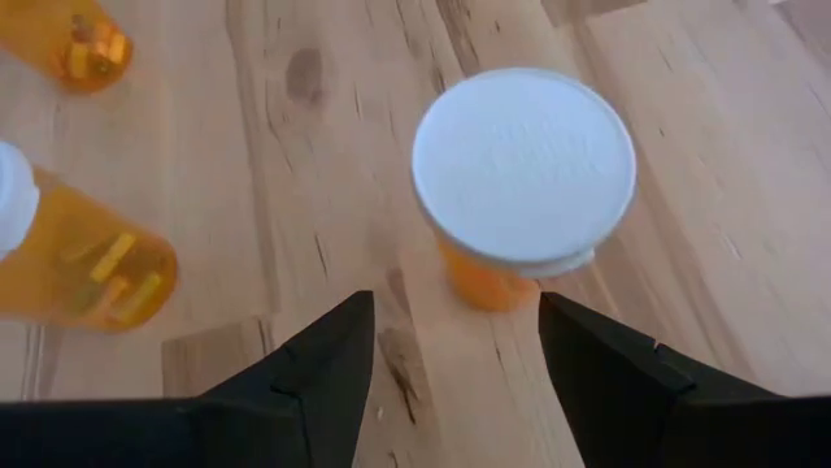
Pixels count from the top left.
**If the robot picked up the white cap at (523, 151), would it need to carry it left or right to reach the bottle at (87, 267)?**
left

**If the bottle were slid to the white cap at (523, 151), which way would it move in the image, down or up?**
up

